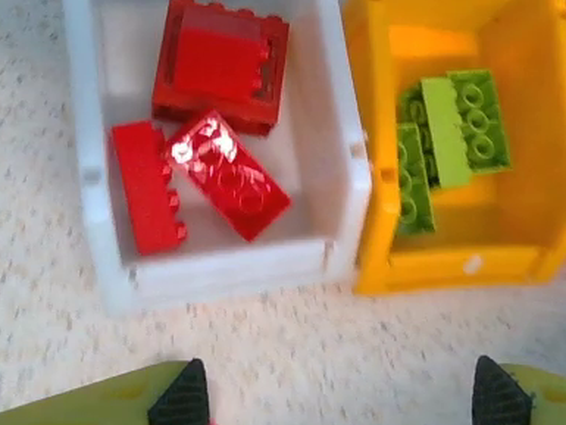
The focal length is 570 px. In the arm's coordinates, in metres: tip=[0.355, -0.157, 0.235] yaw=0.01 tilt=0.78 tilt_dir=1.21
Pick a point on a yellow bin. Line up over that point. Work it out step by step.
Yellow bin: at (437, 9)
Spot straight below the gripper: (200, 342)
Error right in the picture ~ 0.125 m
Error up in the picture ~ 0.195 m
Picture right, in the arm's axes = (cos(yaw), sin(yaw)) = (cos(0.01), sin(0.01)) = (1.000, 0.010)
Picture up, in the arm's axes = (-sin(yaw), cos(yaw)) = (-0.010, 1.000)
Move = error right * picture right + error up * picture up = 0.125 * (1.000, 0.010) + 0.195 * (-0.010, 1.000) = (0.123, 0.196) m
Target = tip + move = (0.355, -0.157) + (0.123, 0.196) = (0.478, 0.039) m
Length of the move = sqrt(0.123**2 + 0.196**2) = 0.231 m
Lined up before the move (within 0.02 m)? 0.231 >= 0.02, so no
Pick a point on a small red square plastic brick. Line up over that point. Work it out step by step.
Small red square plastic brick: at (205, 149)
Spot straight below the gripper: (200, 342)
Error right in the picture ~ -0.007 m
Error up in the picture ~ 0.092 m
Picture right, in the arm's axes = (cos(yaw), sin(yaw)) = (cos(0.01), sin(0.01)) = (1.000, 0.010)
Picture up, in the arm's axes = (-sin(yaw), cos(yaw)) = (-0.010, 1.000)
Move = error right * picture right + error up * picture up = -0.007 * (1.000, 0.010) + 0.092 * (-0.010, 1.000) = (-0.008, 0.092) m
Target = tip + move = (0.355, -0.157) + (-0.008, 0.092) = (0.347, -0.065) m
Length of the move = sqrt((-0.008)**2 + 0.092**2) = 0.092 m
Lined up before the move (within 0.02 m)? 0.092 >= 0.02, so no
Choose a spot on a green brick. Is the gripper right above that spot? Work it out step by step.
Green brick: at (478, 105)
Spot straight below the gripper: (200, 342)
Error right in the picture ~ 0.153 m
Error up in the picture ~ 0.138 m
Picture right, in the arm's axes = (cos(yaw), sin(yaw)) = (cos(0.01), sin(0.01)) = (1.000, 0.010)
Picture up, in the arm's axes = (-sin(yaw), cos(yaw)) = (-0.010, 1.000)
Move = error right * picture right + error up * picture up = 0.153 * (1.000, 0.010) + 0.138 * (-0.010, 1.000) = (0.152, 0.140) m
Target = tip + move = (0.355, -0.157) + (0.152, 0.140) = (0.507, -0.017) m
Length of the move = sqrt(0.152**2 + 0.140**2) = 0.207 m
Lined up (within 0.02 m)? 0.207 >= 0.02, so no
